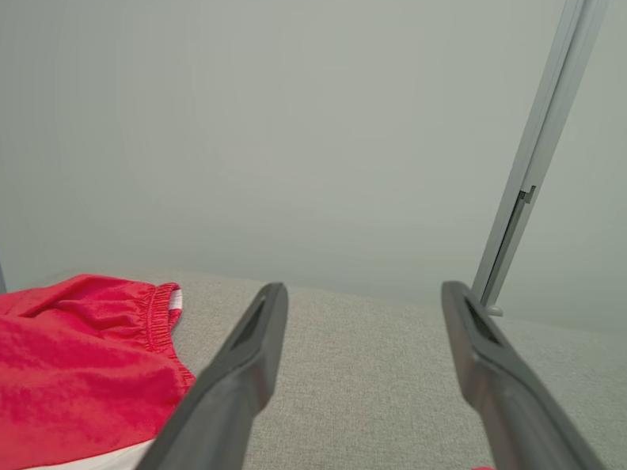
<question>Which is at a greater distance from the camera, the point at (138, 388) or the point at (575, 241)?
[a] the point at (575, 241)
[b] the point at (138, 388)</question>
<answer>[a]</answer>
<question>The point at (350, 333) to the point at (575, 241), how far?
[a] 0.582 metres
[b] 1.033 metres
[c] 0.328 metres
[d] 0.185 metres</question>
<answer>[a]</answer>
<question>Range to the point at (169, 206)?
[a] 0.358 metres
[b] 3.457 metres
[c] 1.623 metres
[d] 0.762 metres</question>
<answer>[d]</answer>
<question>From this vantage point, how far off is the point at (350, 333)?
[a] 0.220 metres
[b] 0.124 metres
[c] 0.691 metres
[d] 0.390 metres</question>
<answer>[d]</answer>
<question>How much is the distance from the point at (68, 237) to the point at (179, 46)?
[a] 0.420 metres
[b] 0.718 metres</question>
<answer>[a]</answer>
